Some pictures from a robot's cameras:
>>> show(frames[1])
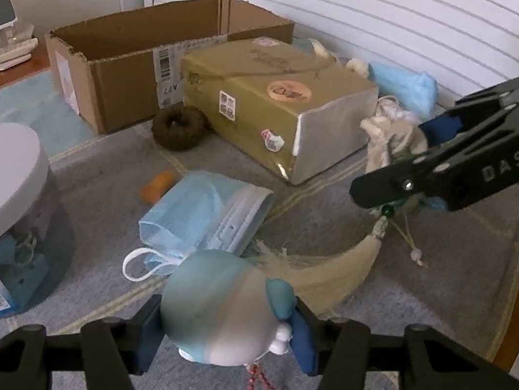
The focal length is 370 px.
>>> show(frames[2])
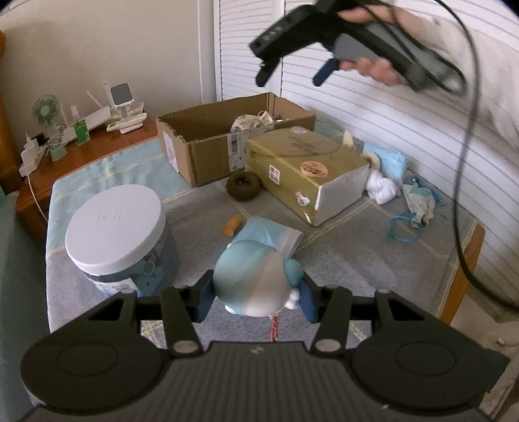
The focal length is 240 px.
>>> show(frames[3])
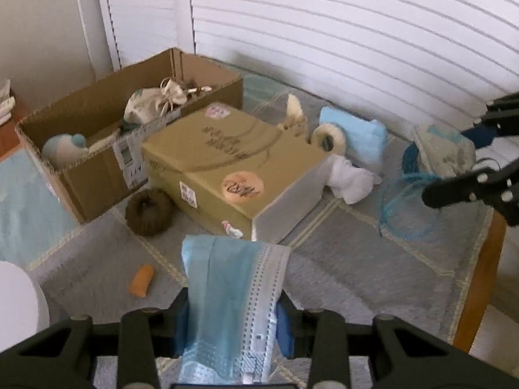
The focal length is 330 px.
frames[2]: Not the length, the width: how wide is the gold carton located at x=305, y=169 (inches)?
5.7

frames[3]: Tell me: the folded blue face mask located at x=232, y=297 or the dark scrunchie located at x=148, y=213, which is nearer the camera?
folded blue face mask

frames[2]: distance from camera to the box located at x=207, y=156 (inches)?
11.7

